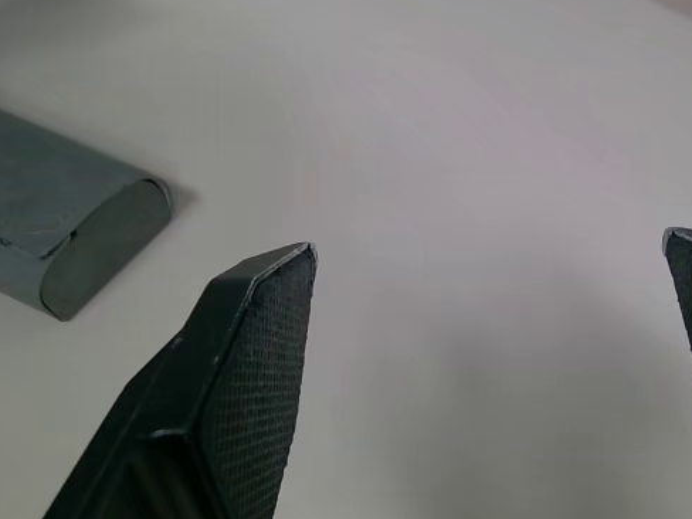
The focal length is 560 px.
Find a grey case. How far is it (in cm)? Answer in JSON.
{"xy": [65, 221], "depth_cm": 19.2}
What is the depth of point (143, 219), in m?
0.217
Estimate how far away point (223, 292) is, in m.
0.074
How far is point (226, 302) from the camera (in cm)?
7.2
